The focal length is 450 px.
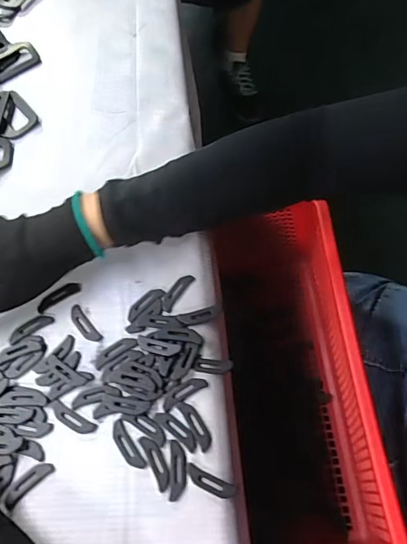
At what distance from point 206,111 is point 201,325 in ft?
3.90

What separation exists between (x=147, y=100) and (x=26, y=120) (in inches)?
4.90

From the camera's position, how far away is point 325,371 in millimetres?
500

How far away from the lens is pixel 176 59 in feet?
1.57

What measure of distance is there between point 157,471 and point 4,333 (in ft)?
0.51

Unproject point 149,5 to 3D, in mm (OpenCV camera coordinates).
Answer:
(-65, -319, 513)

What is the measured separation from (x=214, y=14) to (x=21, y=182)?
1122 millimetres

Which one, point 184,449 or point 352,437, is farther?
point 352,437

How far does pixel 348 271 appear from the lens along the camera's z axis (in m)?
0.56

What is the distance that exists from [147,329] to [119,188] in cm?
11.0

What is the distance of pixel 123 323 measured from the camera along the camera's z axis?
1.171 ft

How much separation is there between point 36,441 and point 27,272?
0.12 m

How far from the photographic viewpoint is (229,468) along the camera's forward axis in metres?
0.32

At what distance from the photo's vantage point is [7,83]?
0.47 metres

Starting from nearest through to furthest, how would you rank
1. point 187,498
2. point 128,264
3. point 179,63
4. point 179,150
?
point 187,498
point 128,264
point 179,150
point 179,63

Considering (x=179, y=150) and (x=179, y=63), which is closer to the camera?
(x=179, y=150)

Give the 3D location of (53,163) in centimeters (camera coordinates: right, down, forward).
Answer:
(-14.5, -10.5, 42.6)

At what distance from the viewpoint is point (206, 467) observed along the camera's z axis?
1.040ft

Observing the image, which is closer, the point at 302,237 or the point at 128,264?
the point at 128,264

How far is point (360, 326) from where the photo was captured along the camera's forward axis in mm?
502

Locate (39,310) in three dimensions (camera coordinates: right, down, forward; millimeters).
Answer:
(-131, 30, 363)

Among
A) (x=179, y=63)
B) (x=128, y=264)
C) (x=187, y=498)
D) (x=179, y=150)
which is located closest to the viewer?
(x=187, y=498)

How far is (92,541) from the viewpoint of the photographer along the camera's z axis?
11.93 inches
